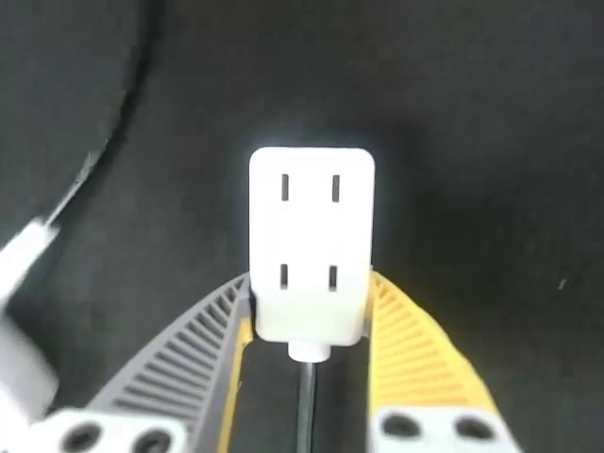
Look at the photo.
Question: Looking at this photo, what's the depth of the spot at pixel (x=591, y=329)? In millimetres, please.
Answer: Roughly 124 mm from the viewpoint.

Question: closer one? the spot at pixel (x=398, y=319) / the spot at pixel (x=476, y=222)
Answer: Going with the spot at pixel (x=398, y=319).

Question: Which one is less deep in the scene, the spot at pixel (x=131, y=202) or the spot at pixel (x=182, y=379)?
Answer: The nearer one is the spot at pixel (x=182, y=379).

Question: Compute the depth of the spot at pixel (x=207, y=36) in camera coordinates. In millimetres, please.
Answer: It's about 118 mm away.

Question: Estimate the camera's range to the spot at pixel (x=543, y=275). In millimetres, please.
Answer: The camera is 122 mm from the spot at pixel (x=543, y=275).

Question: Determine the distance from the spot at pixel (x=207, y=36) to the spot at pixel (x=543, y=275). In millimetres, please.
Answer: About 115 mm apart.

